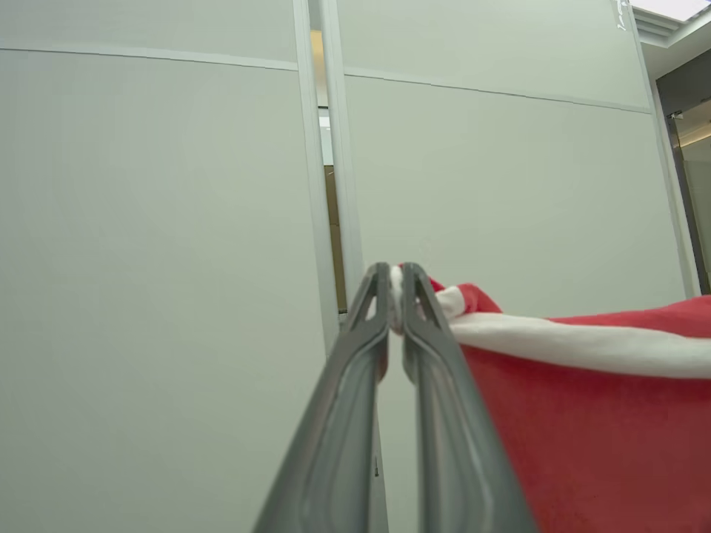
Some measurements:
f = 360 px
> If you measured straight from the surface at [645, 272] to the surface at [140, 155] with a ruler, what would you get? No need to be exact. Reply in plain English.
Roughly 1188 millimeters.
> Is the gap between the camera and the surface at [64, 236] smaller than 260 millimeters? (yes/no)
No.
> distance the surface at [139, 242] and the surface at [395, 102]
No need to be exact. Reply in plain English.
That's roughly 562 millimeters.
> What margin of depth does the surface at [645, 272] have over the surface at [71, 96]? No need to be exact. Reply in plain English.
288 millimeters behind.
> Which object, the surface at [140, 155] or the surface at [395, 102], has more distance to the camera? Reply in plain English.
The surface at [395, 102] is deeper.
